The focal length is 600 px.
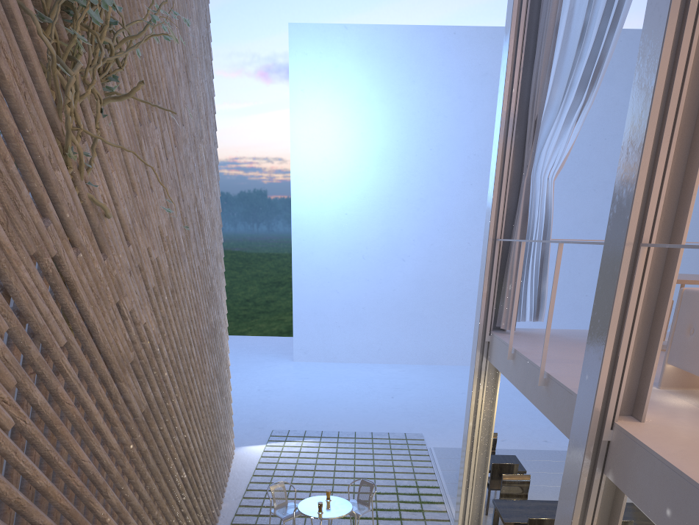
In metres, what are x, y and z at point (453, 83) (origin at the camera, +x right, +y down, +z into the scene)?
(1.41, -2.23, 9.76)

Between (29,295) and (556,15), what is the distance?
2788mm

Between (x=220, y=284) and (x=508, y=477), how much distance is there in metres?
2.68

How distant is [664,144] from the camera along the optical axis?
173 cm

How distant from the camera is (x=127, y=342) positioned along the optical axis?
2.03 m

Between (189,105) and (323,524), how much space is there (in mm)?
2618

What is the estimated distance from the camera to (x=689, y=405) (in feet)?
6.48

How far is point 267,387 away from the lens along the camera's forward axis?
8129mm

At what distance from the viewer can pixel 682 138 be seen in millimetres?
1803

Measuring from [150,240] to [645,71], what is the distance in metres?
1.70

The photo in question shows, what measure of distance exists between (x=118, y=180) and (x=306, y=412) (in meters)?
5.13

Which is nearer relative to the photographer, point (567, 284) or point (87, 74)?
point (87, 74)

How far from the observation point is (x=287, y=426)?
6.35 meters

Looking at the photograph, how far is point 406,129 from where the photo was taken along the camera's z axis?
9.79 meters

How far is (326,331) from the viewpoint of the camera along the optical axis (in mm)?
9901

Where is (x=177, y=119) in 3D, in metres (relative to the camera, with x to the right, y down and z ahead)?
(-0.84, -0.64, 3.45)

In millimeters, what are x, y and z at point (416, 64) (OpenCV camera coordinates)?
(897, -2449, 9760)

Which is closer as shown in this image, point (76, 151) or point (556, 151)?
point (76, 151)

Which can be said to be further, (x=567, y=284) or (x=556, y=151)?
(x=567, y=284)

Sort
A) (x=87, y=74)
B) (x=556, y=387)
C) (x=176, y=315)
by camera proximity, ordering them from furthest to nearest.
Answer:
(x=176, y=315)
(x=556, y=387)
(x=87, y=74)

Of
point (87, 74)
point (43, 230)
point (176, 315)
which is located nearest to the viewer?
point (43, 230)

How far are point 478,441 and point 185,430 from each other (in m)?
1.79

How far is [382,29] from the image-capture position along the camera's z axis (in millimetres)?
9753
